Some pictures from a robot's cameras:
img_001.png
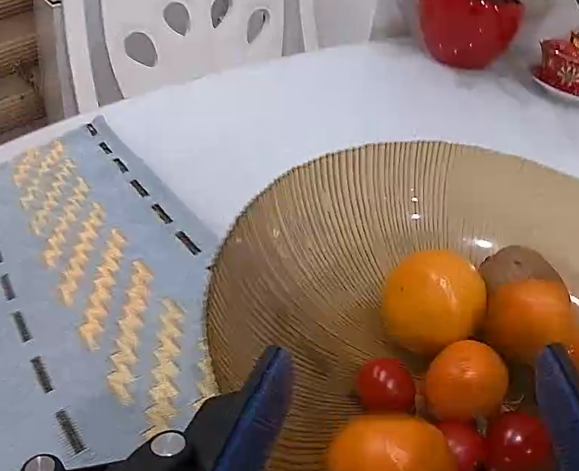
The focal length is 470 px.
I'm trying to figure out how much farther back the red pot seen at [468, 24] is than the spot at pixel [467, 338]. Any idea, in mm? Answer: 335 millimeters
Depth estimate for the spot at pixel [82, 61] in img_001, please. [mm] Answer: 496 millimeters
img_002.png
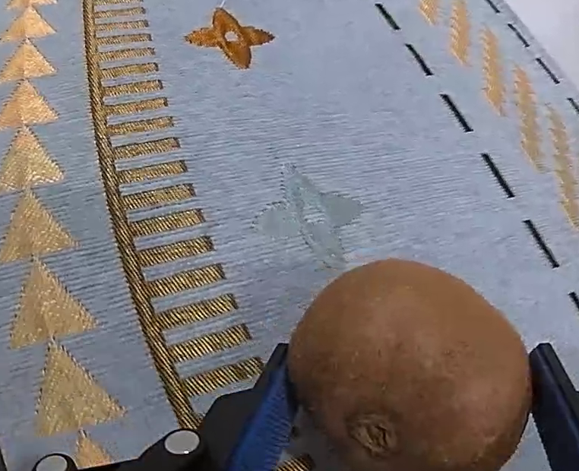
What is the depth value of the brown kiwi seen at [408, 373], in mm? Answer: 89 millimeters
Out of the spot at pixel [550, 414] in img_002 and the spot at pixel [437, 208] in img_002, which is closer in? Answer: the spot at pixel [550, 414] in img_002
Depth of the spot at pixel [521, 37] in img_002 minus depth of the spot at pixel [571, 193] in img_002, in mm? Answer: 81 millimeters
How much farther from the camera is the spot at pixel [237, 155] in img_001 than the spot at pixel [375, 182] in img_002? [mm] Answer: 212 millimeters
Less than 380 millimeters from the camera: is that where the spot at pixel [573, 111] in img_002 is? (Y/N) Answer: Y
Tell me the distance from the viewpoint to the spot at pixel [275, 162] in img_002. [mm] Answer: 178 millimeters
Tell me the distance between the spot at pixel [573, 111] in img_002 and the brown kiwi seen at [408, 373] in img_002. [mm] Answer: 277 millimeters
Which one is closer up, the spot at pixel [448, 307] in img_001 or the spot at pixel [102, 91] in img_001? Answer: the spot at pixel [448, 307] in img_001
